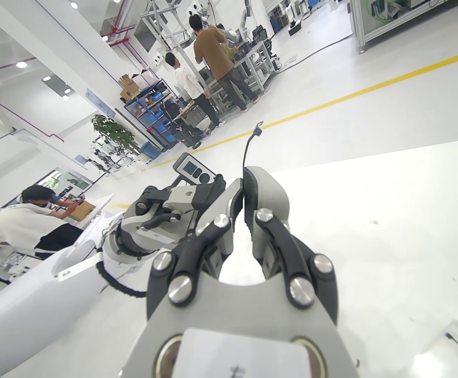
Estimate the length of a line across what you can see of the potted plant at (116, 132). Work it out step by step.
Real size ≈ 53.4 cm
Edges: (112, 141), (121, 125)
Apparent size = sqrt((121 - 112)^2 + (141 - 125)^2) = 18 px
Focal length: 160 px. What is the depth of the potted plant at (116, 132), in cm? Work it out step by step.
Depth = focal length * real size / apparent size = 160 * 53.4 / 18 = 474.7 cm
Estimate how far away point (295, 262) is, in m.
0.066
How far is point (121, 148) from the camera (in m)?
5.119
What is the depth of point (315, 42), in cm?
370.1
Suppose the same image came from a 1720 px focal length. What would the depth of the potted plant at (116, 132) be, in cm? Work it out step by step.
Depth = focal length * real size / apparent size = 1720 * 53.4 / 18 = 5102.7 cm
